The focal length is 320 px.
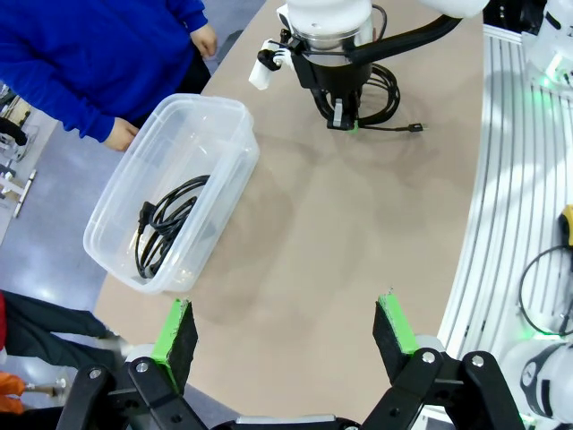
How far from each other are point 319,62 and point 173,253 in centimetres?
31.0

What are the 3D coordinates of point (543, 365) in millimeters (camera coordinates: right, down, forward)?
(367, 206, 320)

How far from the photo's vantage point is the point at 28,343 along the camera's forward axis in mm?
1011

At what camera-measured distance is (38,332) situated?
3.533 feet

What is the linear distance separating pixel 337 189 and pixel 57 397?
86.88 inches

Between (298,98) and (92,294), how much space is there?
176.2cm

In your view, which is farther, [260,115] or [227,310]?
[260,115]

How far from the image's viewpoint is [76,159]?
2.22 meters

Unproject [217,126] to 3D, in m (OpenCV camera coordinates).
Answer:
(-0.126, -0.174, 0.574)

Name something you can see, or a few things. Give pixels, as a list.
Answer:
- clear bin [242,152]

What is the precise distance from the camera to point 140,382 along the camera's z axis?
0.09 meters

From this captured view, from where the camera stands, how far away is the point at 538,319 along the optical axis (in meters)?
0.46

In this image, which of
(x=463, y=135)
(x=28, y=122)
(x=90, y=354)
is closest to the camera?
(x=463, y=135)

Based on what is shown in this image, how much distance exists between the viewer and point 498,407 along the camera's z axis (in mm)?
69

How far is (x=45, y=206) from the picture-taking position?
85.08 inches

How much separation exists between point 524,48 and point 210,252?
39.59 inches

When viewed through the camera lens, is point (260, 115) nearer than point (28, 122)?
Yes

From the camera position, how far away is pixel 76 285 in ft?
5.80
